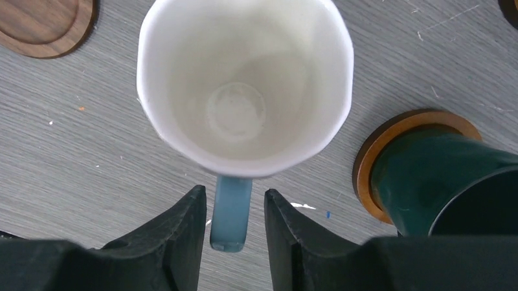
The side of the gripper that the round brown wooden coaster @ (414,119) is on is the right.
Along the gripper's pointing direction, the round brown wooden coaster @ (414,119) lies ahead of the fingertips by 9 cm.
